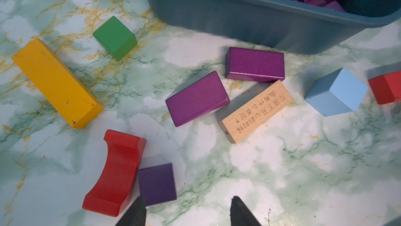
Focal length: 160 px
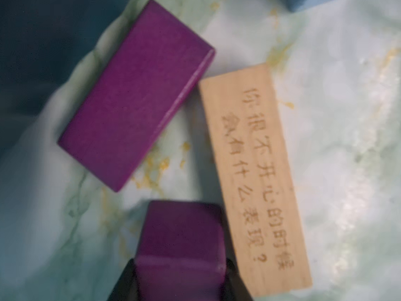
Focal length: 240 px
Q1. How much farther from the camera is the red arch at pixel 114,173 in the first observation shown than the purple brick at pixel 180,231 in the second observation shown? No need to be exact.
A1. 5 cm

